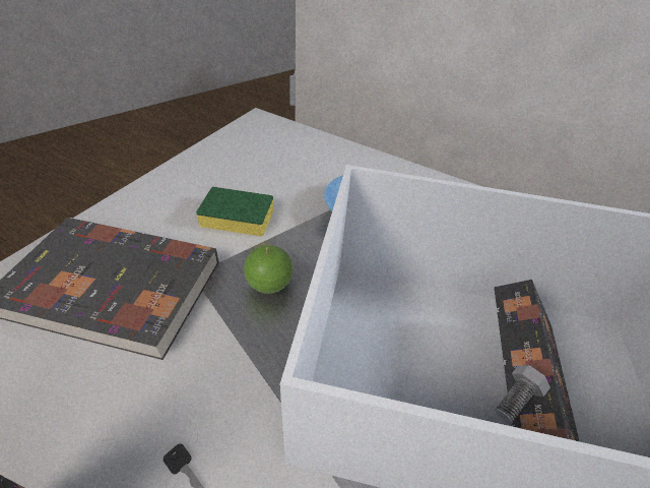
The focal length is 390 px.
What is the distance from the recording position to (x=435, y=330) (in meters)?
0.482

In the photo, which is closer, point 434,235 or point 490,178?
point 434,235

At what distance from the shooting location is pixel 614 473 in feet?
0.789

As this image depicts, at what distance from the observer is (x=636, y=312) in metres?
0.473

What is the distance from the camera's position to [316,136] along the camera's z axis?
0.802 m

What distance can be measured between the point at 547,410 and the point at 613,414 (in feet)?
0.530

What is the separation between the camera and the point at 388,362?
1.472ft

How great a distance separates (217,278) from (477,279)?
1.129ft

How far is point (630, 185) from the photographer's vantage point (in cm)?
74.7

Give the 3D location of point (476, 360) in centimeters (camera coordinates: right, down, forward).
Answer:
(17.8, 13.6, 45.6)

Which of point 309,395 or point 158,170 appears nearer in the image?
point 309,395

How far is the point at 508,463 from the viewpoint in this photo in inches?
10.36

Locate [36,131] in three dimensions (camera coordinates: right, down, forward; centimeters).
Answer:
(-156.2, -60.7, 210.1)

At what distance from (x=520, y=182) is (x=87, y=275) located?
0.831m

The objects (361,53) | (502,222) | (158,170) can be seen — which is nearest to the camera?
(502,222)

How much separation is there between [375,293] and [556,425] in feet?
0.819

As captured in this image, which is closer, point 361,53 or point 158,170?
point 158,170

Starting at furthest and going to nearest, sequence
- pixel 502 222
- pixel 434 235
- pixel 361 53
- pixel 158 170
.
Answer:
pixel 361 53, pixel 158 170, pixel 434 235, pixel 502 222

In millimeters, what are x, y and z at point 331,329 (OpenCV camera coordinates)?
(8, 105, 475)

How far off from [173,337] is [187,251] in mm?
116

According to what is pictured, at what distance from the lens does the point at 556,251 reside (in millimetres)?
448

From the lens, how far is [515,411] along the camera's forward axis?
31.9 cm

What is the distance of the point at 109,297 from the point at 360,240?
1.018 ft
